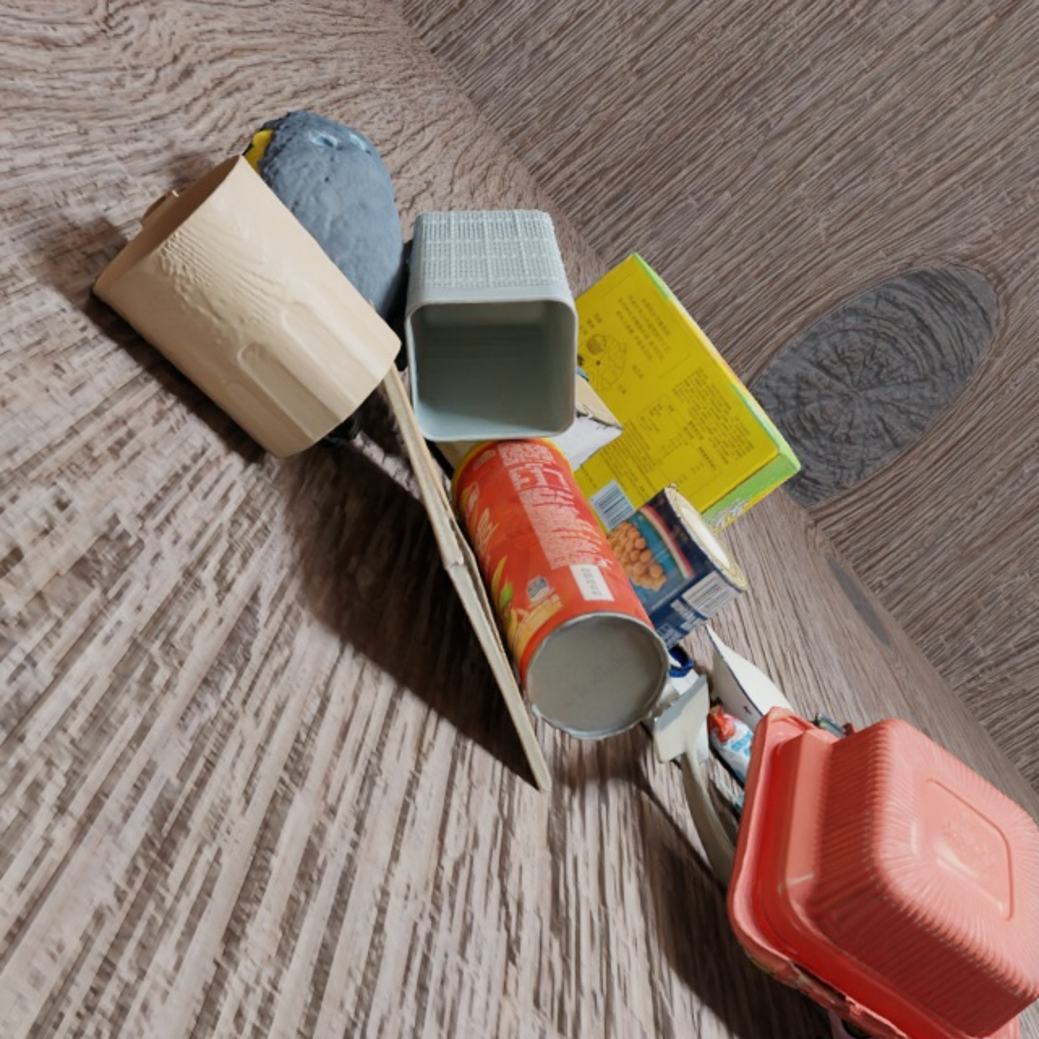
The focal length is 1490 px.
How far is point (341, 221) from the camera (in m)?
0.81
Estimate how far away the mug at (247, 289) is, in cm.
66.1
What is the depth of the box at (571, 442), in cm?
97.6
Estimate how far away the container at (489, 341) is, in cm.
83.0
